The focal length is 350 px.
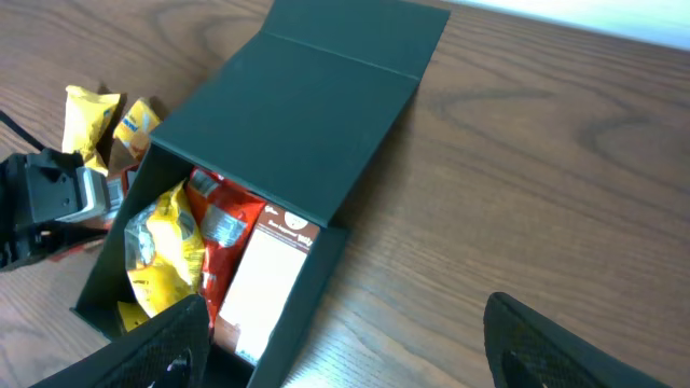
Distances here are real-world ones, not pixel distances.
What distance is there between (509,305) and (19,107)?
0.688m

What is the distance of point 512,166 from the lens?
316 millimetres

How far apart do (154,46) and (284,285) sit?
0.363 m

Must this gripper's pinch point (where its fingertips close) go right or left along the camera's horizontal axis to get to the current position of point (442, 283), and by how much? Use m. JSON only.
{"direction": "right", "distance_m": 0.092}

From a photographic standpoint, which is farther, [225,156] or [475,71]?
[475,71]

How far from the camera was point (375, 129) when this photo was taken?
32.1 centimetres

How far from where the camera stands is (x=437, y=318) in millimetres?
315

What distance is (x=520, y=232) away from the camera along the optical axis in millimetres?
306

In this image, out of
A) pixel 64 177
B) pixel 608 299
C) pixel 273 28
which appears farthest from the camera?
pixel 273 28

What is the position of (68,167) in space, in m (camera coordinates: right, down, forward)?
(-0.240, -0.022, 0.305)

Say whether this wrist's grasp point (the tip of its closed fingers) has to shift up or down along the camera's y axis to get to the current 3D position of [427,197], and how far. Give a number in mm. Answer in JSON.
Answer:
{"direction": "up", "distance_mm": 29}

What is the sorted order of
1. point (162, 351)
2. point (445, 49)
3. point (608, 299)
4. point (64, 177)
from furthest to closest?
point (445, 49)
point (64, 177)
point (608, 299)
point (162, 351)

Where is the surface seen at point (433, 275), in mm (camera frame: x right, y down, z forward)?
(85, 76, 321)

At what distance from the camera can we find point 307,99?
13.65 inches

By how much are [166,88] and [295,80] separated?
0.190 metres

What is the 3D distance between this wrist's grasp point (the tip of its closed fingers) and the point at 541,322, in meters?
0.048

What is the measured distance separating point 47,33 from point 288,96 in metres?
0.442

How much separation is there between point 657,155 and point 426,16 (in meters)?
0.241

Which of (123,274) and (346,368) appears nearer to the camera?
(346,368)

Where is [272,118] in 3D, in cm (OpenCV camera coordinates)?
(-6.7, -7.1, 33.7)

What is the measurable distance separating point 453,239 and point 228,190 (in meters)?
0.226

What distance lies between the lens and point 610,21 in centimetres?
30.8

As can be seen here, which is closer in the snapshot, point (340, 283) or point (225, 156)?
point (225, 156)

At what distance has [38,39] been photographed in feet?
1.714

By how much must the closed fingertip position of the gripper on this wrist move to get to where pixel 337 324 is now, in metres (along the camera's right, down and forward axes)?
(-0.003, 0.094, 0.244)

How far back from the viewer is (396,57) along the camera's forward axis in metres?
0.361

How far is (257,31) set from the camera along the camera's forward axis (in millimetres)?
414
